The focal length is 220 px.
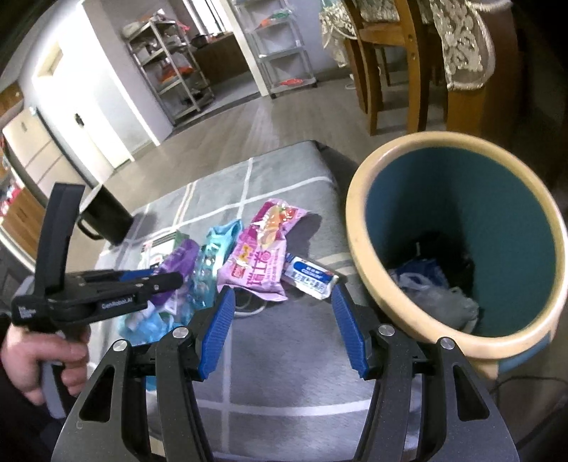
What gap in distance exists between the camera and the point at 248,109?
1322 millimetres

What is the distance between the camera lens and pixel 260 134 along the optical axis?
97.9cm

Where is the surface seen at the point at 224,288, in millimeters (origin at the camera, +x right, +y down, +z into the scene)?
(-32, 29, 113)

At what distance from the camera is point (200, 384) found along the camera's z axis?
15.6 centimetres

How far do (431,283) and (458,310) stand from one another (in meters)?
0.063

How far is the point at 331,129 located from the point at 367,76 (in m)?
0.293

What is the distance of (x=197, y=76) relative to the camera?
193.8 centimetres

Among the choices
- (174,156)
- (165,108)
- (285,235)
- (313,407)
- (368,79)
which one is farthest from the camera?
(165,108)

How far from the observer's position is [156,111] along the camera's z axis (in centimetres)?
167.1

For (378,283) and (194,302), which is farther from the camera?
(194,302)

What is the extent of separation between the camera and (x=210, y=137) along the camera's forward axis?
1.218 m

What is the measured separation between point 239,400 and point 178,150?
1576 millimetres

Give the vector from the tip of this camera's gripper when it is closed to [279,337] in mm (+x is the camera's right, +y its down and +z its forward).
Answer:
(-5, 48, 38)

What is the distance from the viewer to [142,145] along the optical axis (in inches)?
68.52

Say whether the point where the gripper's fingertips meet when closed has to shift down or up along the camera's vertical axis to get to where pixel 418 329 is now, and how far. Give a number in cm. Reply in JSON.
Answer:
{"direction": "down", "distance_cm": 2.1}

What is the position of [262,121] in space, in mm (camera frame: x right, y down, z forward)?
(-121, -628, 1087)

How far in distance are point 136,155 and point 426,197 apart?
2.479m

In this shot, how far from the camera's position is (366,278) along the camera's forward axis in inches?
5.63

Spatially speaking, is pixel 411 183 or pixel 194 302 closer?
pixel 194 302

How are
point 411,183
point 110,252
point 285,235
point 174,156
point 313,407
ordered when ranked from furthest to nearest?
point 174,156 → point 110,252 → point 411,183 → point 285,235 → point 313,407

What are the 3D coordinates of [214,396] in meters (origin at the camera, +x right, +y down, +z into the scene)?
(-0.062, 0.141, 0.146)

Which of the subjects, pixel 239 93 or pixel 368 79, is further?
pixel 239 93

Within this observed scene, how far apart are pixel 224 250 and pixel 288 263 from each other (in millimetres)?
61

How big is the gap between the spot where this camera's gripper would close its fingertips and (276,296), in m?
0.052

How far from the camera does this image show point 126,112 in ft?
4.631

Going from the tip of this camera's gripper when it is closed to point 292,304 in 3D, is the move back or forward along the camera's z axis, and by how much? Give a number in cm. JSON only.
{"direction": "forward", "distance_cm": 5.2}

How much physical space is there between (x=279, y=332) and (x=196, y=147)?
133.3 centimetres
